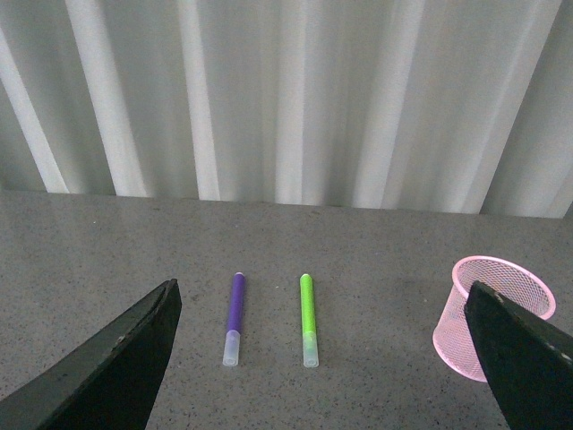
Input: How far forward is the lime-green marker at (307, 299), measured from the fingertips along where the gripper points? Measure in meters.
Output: 0.257 m
